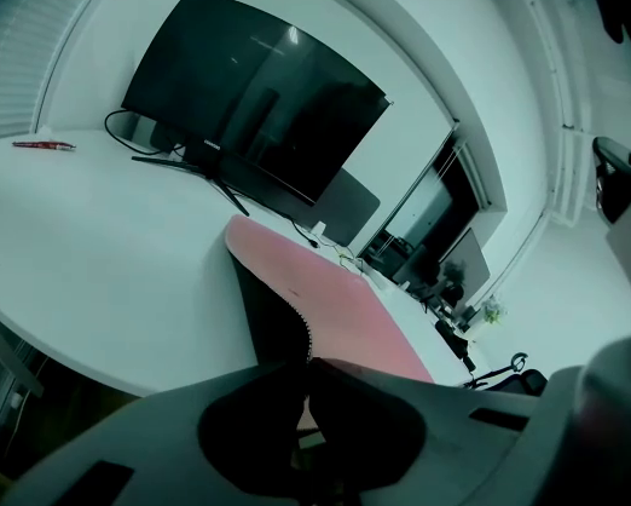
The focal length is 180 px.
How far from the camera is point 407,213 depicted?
4.054 feet

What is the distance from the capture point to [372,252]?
1265mm

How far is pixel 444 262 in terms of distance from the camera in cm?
84.9

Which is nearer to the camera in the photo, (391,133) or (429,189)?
(391,133)

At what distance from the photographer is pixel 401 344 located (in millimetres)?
365

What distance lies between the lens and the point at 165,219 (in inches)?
8.89

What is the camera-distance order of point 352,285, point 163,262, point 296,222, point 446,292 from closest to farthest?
point 163,262
point 352,285
point 296,222
point 446,292

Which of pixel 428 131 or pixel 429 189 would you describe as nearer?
pixel 428 131

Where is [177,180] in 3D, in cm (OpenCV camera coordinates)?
(-32.7, -18.2, 36.1)

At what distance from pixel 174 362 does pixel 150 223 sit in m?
0.201

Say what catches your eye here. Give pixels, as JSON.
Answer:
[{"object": "black monitor", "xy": [255, 95]}]

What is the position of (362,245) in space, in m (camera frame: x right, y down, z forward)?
(0.282, -0.050, 1.101)

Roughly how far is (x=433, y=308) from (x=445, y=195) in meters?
0.858

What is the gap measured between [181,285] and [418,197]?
1414mm

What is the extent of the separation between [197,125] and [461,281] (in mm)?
1423

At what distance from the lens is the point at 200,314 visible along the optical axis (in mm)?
151

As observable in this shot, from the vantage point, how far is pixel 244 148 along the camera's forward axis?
16.54 inches

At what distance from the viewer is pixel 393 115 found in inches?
30.44
